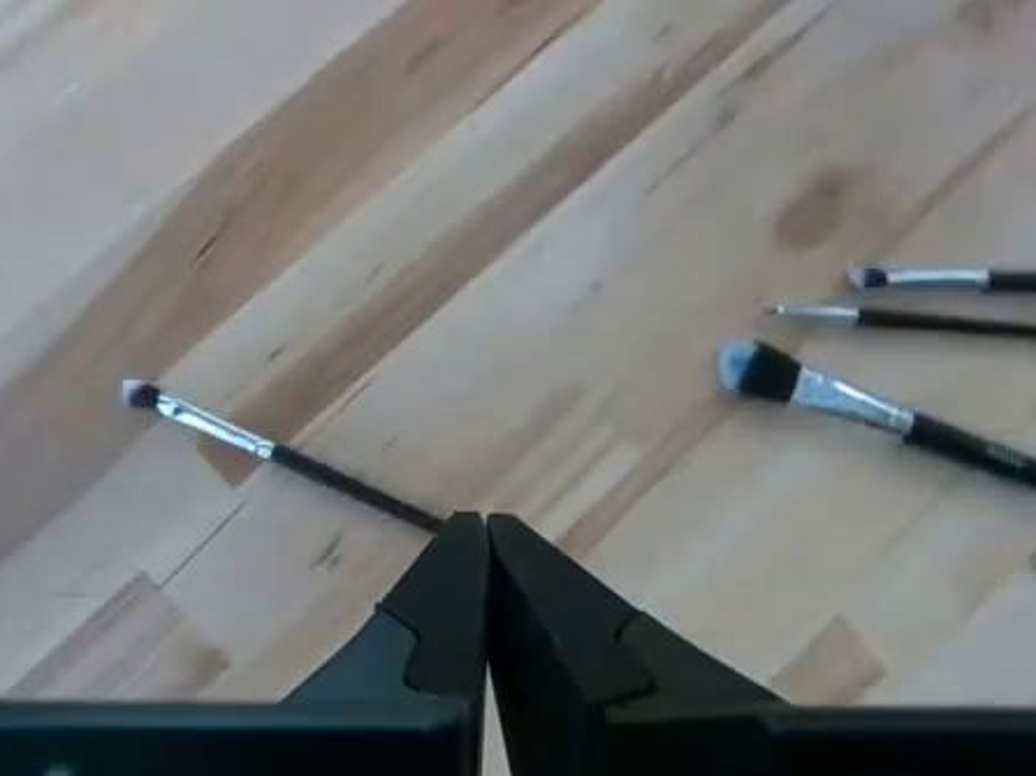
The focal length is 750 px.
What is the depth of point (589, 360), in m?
0.266
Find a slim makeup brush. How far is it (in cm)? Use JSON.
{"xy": [861, 316], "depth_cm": 27.6}
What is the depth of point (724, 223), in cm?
27.1
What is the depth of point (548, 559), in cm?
8.9
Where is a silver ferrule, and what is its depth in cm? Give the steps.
Pixel: (823, 394)
Edge pixels: (797, 385), (912, 423)
Size in pixels = √((912 − 797)² + (423 − 385)²) = 121 px
Physical size ≈ 4.5 cm
Depth = focal length × physical size / size in pixels = 750 × 4.5 / 121 = 27.9 cm
